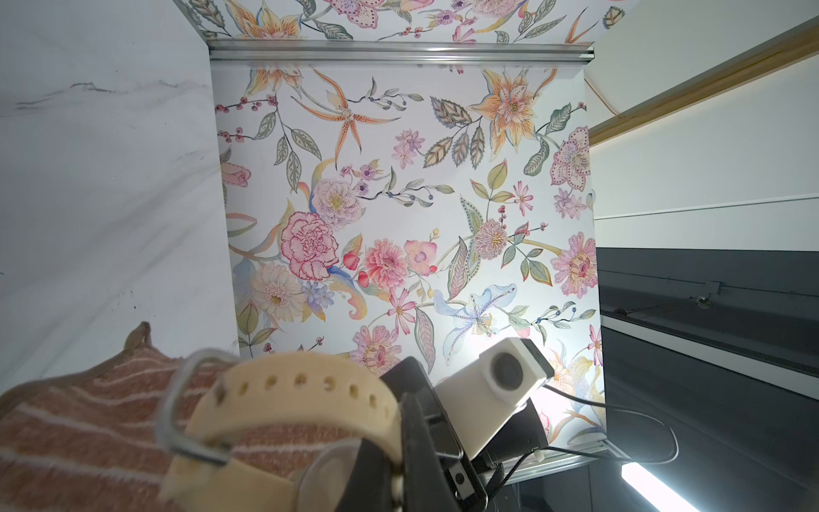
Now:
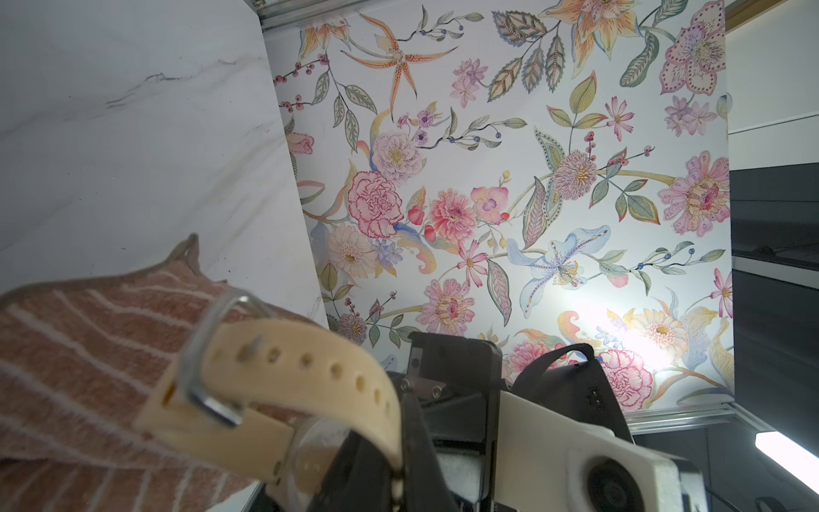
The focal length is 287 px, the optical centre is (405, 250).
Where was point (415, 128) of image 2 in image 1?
[357, 179]
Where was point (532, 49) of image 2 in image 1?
[460, 132]
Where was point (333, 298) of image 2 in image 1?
[251, 342]
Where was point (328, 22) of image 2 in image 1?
[281, 69]
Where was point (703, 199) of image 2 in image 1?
[580, 268]
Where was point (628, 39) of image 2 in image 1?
[529, 140]
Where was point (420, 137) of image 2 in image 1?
[361, 188]
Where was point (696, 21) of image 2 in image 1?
[572, 138]
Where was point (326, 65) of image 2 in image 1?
[274, 106]
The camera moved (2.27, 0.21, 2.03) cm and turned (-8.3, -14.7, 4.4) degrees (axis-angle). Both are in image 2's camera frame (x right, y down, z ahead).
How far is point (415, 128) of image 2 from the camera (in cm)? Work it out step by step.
Match in image 1: (357, 179)
Lens distortion: small, but non-square pixels can throw off triangulation
Depth by eye ~ 66.6 cm
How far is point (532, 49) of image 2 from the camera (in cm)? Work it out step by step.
Match in image 1: (460, 132)
Lens distortion: small, but non-square pixels can throw off triangulation
Depth by eye ~ 62.6 cm
